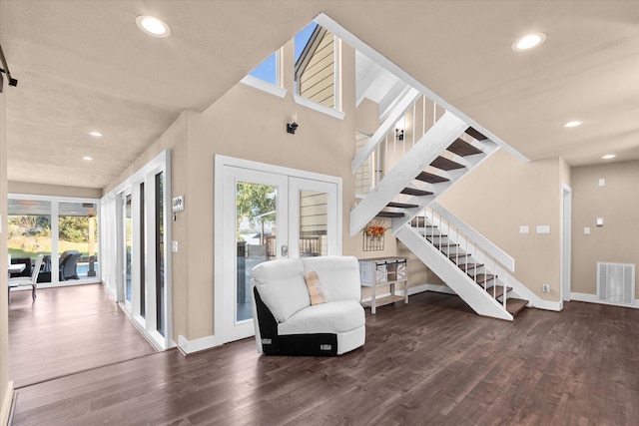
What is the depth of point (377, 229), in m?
5.340
